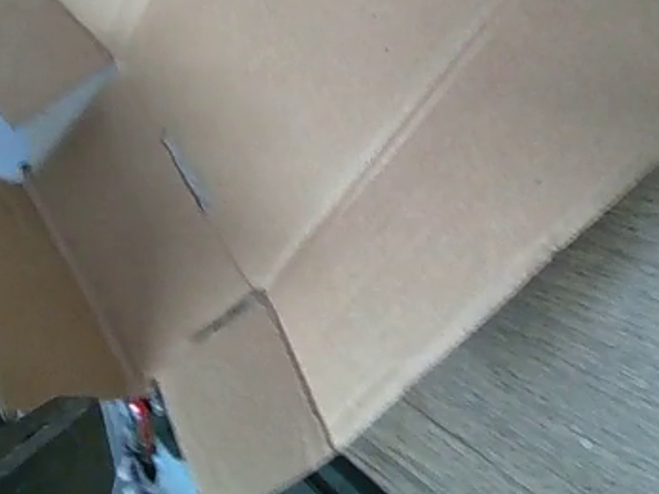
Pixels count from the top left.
Camera-to-point (x=509, y=61) range, in centimetres? Roughly is fine. Format: JSON

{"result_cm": 15}

Is point (x=10, y=287) more in the foreground than point (x=160, y=439)? Format: JSON

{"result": true}

So how far is point (x=160, y=439) from point (x=245, y=398), in centimetres? Roughly is fine. Format: JSON

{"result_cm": 27}

Distance from camera: which is greater, point (x=563, y=118) or point (x=245, y=398)? Format: JSON

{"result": "point (x=245, y=398)"}

